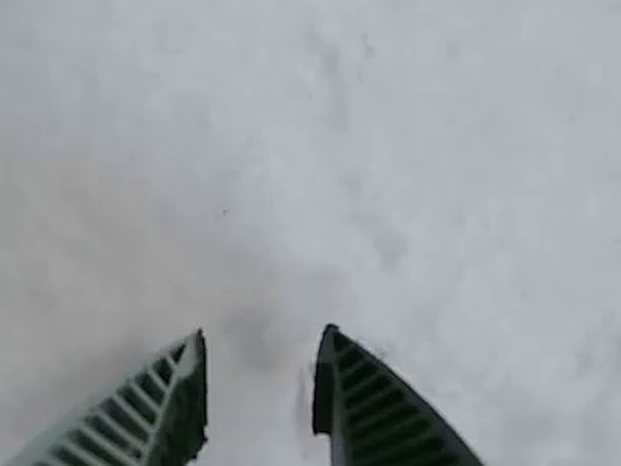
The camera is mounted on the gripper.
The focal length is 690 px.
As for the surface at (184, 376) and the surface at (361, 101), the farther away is the surface at (361, 101).
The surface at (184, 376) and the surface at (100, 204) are 4 centimeters apart.
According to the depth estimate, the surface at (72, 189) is 13 centimeters from the camera.
